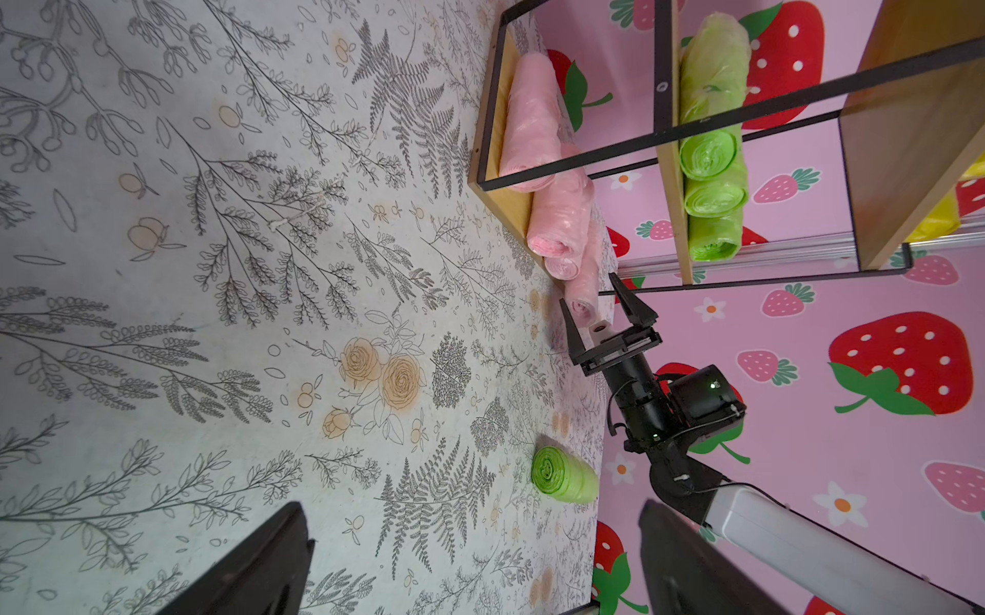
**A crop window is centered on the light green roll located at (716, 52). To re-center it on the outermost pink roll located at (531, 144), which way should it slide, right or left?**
left

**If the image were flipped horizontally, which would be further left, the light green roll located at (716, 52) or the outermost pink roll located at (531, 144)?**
the light green roll

